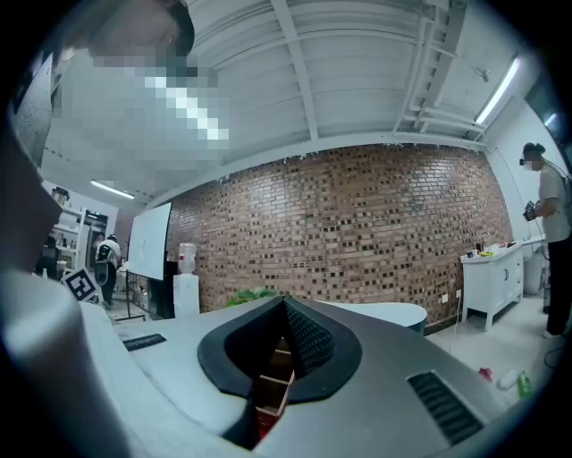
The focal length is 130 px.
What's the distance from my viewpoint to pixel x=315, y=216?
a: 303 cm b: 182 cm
b
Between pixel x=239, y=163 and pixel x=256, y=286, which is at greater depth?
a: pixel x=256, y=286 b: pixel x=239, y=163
b
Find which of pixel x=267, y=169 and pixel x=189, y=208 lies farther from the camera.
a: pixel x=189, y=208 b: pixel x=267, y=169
a
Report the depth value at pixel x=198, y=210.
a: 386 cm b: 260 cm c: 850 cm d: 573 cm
b
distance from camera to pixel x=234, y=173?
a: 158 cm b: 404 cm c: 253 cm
c
